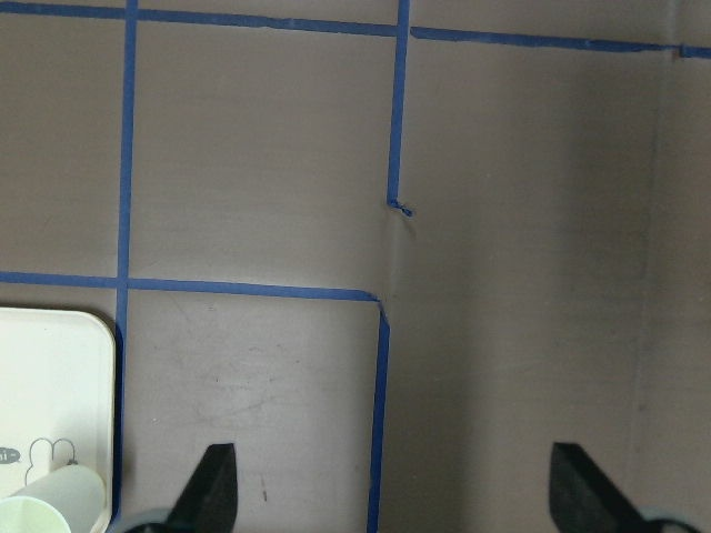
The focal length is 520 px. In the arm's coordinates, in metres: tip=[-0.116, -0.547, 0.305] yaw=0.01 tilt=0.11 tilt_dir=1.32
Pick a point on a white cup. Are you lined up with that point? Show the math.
White cup: pixel (64, 502)
Where the gripper would land: (365, 329)
Error right in the picture: about -0.245 m
Error up in the picture: about -0.128 m
Picture right, in the arm's axes = (cos(yaw), sin(yaw)) = (cos(0.01), sin(0.01)) = (1.000, 0.010)
Picture up, in the arm's axes = (-sin(yaw), cos(yaw)) = (-0.010, 1.000)
Move = error right * picture right + error up * picture up = -0.245 * (1.000, 0.010) + (-0.128) * (-0.010, 1.000) = (-0.244, -0.130) m
Target = tip + move = (-0.116, -0.547) + (-0.244, -0.130) = (-0.360, -0.677) m
Length of the move = sqrt((-0.244)^2 + (-0.130)^2) = 0.276 m
Lined up (within 0.02 m)? 0.276 >= 0.02, so no
